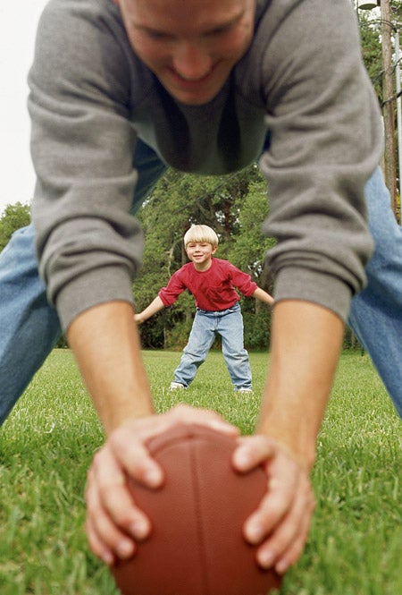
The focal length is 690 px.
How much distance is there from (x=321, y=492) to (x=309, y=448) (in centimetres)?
95

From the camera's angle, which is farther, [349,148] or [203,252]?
[203,252]

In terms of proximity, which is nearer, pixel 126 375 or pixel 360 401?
pixel 126 375

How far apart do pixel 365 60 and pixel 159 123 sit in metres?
33.8

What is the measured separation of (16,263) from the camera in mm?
2539

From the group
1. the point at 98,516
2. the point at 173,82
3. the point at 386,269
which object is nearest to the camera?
the point at 98,516

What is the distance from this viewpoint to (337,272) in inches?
63.2

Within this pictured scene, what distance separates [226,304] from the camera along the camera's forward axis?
9461 mm

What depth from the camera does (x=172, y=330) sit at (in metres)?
43.1

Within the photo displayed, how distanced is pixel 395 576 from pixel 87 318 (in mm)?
900

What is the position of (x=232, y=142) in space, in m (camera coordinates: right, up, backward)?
(0.10, 0.51, -2.26)

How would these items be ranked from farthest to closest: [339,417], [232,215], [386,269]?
1. [232,215]
2. [339,417]
3. [386,269]

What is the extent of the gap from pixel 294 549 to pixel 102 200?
920 mm

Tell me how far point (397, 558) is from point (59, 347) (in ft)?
139

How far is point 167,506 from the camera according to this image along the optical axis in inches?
51.8

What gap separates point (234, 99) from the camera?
2002mm

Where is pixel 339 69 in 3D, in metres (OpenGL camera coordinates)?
(0.35, 0.57, -1.74)

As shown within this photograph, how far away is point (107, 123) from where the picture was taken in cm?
181

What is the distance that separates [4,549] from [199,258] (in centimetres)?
773

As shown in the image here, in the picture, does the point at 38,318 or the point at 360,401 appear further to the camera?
the point at 360,401

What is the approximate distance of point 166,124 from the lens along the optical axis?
2.11m

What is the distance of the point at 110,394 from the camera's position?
1478mm

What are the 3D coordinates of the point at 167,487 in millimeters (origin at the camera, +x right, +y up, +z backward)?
(-64, -363, -1324)
